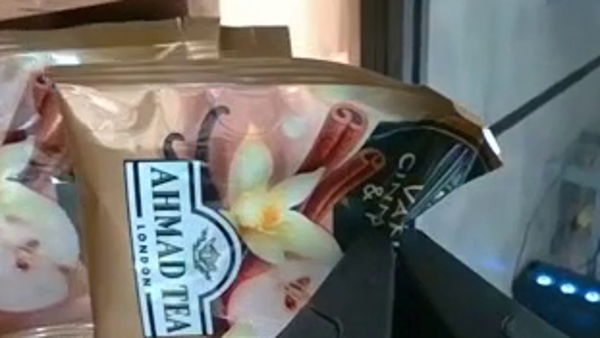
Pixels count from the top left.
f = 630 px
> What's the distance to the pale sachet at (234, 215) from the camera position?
11.1 centimeters
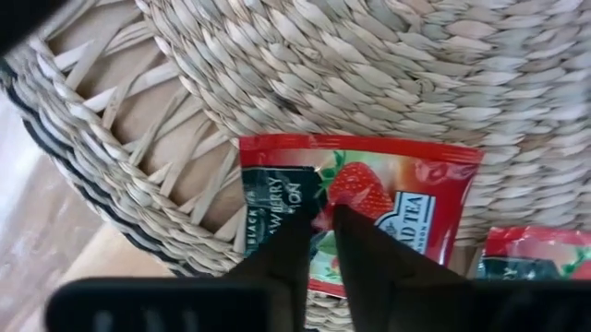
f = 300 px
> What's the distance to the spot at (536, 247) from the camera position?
9.7 centimeters
